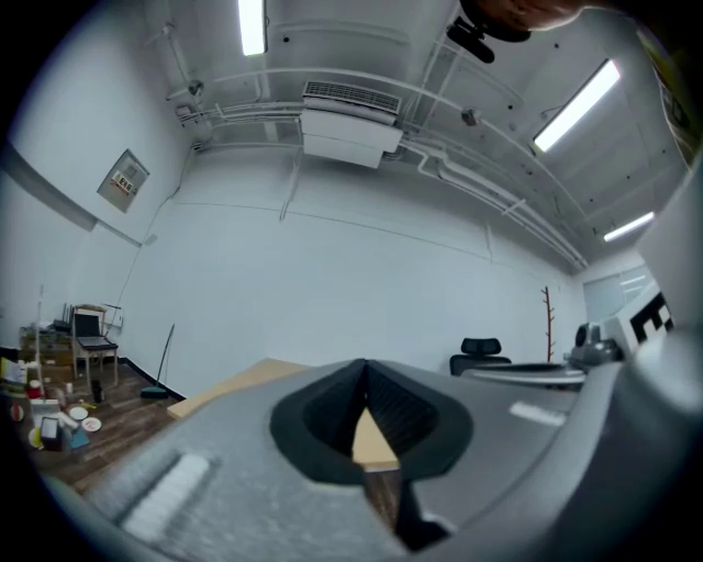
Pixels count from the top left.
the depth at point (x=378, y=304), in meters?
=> 1.502 meters
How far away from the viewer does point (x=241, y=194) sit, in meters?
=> 1.536 meters
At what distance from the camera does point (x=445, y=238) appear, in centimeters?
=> 184.8 centimeters
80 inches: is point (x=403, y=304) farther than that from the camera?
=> no
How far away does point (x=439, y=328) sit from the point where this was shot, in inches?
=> 60.9 inches
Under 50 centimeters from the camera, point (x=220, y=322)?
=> no
